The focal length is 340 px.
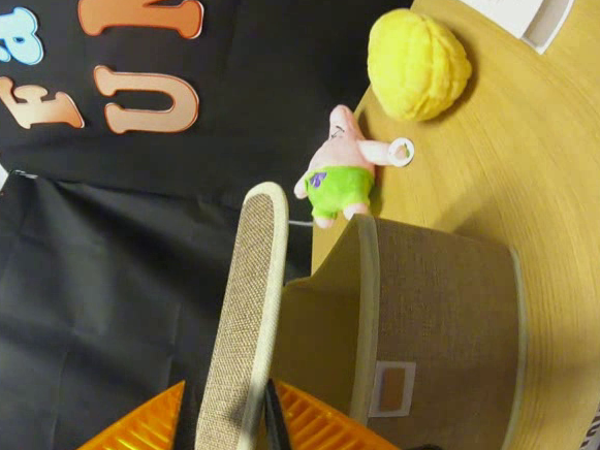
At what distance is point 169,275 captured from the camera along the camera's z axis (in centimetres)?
103.8

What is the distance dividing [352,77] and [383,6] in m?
0.227

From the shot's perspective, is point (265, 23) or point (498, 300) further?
point (265, 23)

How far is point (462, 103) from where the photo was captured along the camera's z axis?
0.374 m

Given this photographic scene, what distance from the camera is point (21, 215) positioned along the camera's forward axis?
1.000 meters

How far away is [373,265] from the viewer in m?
0.211

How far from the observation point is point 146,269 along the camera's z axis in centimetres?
102.5

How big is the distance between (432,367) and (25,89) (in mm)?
1198

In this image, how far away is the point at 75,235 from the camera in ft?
3.345

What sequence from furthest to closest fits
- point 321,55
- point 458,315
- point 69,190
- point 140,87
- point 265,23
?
point 69,190
point 140,87
point 321,55
point 265,23
point 458,315

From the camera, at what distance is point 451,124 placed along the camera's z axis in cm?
39.8

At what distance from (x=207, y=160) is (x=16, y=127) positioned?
75.5 cm

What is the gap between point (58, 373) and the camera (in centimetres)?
78.0

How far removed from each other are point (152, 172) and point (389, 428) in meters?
1.168

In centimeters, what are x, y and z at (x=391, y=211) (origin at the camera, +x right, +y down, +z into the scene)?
(14.9, -2.6, 53.2)

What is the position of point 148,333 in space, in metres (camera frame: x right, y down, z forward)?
(-0.462, 0.394, 0.930)

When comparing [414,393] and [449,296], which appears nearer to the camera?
[414,393]
